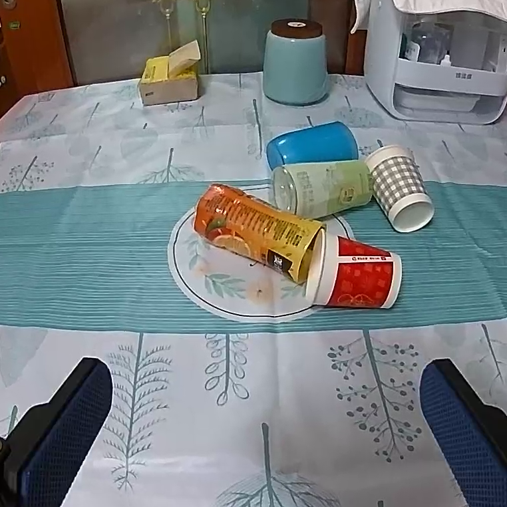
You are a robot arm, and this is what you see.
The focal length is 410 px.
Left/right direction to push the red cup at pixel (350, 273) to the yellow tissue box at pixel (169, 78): left.
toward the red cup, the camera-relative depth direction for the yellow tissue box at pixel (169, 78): closer
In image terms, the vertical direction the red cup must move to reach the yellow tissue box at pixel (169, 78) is up.
